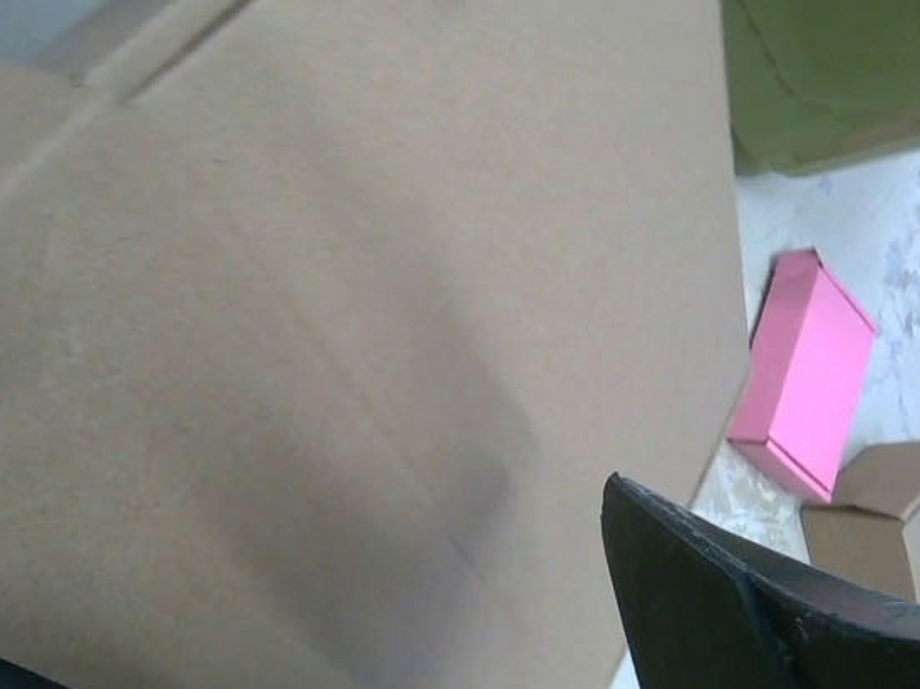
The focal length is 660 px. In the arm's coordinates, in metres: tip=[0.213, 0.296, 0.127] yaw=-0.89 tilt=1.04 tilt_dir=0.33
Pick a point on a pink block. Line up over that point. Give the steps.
Pink block: pixel (815, 336)
Spot straight below the gripper: (254, 478)
Gap right in the picture ≈ 0.338 m
Gap up in the picture ≈ 0.082 m
Picture right, in the arm's axes = (cos(yaw), sin(yaw)) = (cos(-0.89), sin(-0.89)) = (0.629, -0.777)
Picture up, in the arm's axes = (-sin(yaw), cos(yaw)) = (0.777, 0.629)
Move = gap right × picture right + gap up × picture up = 0.338 × (0.629, -0.777) + 0.082 × (0.777, 0.629) = (0.276, -0.211) m
Goal = tip + move = (0.213, 0.296) + (0.276, -0.211) = (0.489, 0.085) m
Length of the move = √(0.276² + (-0.211)²) = 0.347 m
Already lined up (within 0.02 m)? 0.347 ≥ 0.02, so no
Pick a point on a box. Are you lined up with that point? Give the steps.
Box: pixel (875, 537)
Spot straight below the gripper: (254, 478)
Gap right in the picture ≈ 0.377 m
Gap up in the picture ≈ -0.041 m
Picture right, in the arm's axes = (cos(yaw), sin(yaw)) = (cos(-0.89), sin(-0.89)) = (0.629, -0.777)
Picture up, in the arm's axes = (-sin(yaw), cos(yaw)) = (0.777, 0.629)
Move = gap right × picture right + gap up × picture up = 0.377 × (0.629, -0.777) + (-0.041) × (0.777, 0.629) = (0.205, -0.319) m
Goal = tip + move = (0.213, 0.296) + (0.205, -0.319) = (0.418, -0.023) m
Length of the move = √(0.205² + (-0.319)²) = 0.379 m
Lined up (within 0.02 m)? 0.379 ≥ 0.02, so no
